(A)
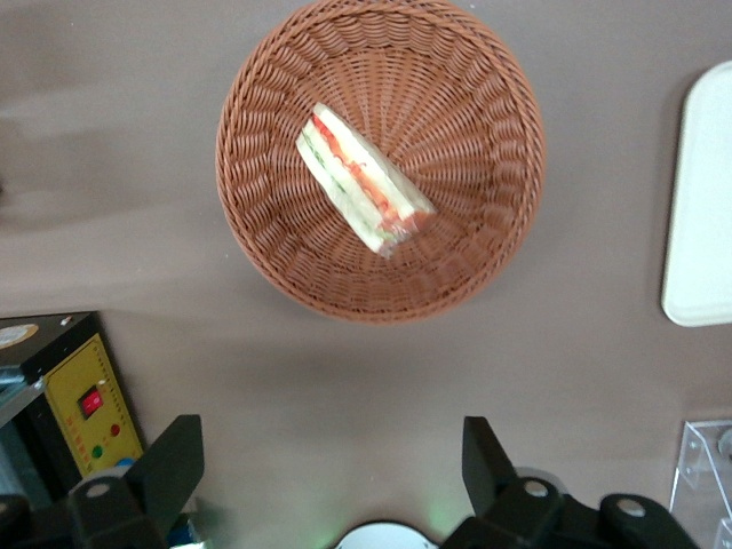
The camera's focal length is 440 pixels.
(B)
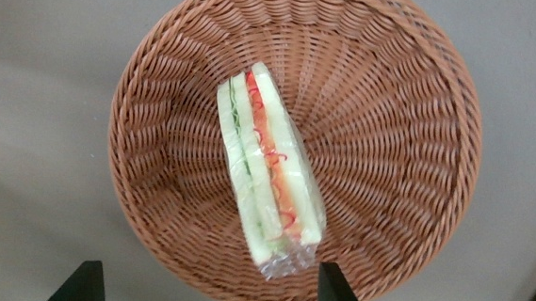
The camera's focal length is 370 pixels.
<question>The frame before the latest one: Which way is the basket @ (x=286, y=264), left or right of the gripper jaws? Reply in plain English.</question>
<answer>Looks like left.</answer>
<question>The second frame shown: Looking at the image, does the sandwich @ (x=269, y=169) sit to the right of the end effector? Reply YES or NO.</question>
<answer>YES.</answer>
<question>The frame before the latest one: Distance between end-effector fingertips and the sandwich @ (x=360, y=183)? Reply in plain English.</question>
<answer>229 mm in a straight line.</answer>
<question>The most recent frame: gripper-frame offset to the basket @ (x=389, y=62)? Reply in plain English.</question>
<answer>134 mm right, 101 mm up and 150 mm forward from the fingertips.</answer>
